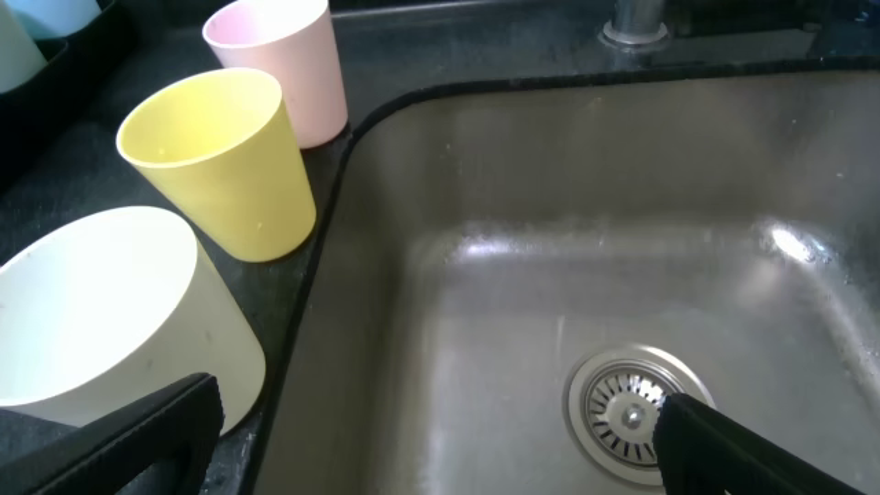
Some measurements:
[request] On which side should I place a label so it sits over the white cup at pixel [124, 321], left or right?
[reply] Left
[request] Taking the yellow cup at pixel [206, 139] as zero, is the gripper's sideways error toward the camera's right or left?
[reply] Right
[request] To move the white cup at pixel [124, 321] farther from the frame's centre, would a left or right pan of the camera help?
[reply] Right
